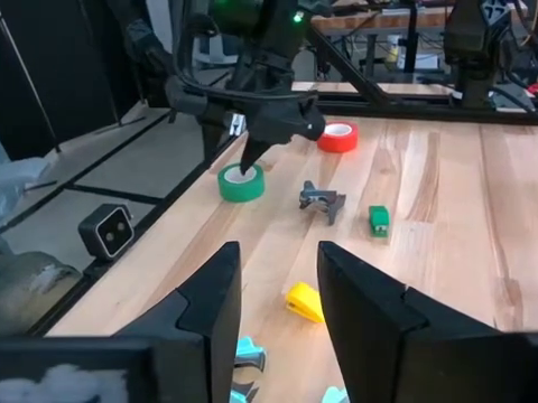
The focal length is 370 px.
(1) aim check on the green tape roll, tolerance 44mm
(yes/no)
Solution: No.
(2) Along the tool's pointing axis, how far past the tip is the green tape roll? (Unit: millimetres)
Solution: Around 343mm.
